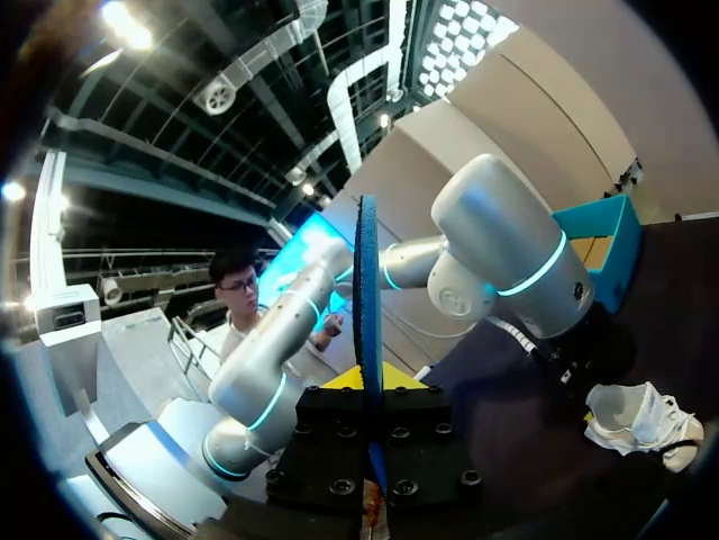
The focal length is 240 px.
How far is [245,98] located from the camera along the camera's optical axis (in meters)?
3.97

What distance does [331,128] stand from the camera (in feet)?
20.64

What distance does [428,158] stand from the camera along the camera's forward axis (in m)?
1.55

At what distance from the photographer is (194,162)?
4.28m

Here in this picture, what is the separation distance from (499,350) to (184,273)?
8.94 meters

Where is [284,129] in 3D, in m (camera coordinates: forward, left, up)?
(5.462, 2.579, 4.184)

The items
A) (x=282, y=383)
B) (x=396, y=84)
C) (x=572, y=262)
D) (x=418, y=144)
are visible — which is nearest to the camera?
(x=572, y=262)

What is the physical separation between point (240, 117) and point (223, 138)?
732 millimetres

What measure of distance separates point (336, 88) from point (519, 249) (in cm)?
668.2

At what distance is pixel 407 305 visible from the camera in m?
2.01

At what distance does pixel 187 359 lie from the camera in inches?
56.78

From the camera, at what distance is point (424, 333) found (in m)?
2.02

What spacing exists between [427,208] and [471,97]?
1.20 meters

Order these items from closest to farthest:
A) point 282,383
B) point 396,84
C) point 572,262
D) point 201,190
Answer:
1. point 572,262
2. point 282,383
3. point 201,190
4. point 396,84

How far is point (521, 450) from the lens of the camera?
325mm

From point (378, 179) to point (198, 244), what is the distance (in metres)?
6.79

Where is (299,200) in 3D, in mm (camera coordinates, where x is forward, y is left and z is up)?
(7711, 2656, 2659)

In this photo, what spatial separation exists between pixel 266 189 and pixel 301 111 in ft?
10.05

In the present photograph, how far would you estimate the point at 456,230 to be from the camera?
19.6 centimetres

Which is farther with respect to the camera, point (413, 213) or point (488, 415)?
point (413, 213)

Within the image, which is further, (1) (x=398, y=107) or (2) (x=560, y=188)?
(1) (x=398, y=107)

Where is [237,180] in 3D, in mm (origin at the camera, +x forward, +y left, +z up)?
(6041, 4285, 2994)
